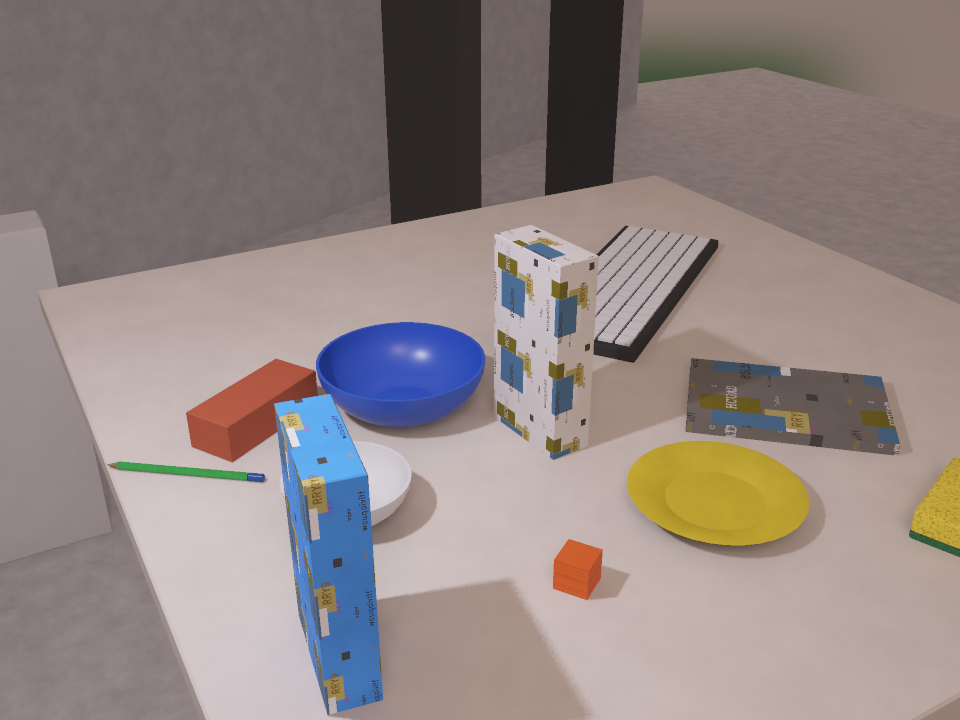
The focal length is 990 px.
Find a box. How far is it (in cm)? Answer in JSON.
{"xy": [544, 338], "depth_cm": 83.0}
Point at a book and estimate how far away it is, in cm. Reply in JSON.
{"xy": [790, 406], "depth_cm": 92.9}
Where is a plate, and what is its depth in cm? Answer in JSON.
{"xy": [718, 493], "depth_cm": 82.0}
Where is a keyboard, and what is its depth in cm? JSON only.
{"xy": [642, 286], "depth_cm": 116.7}
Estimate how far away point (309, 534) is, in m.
0.55
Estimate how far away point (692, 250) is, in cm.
126.5
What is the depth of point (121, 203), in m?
3.25
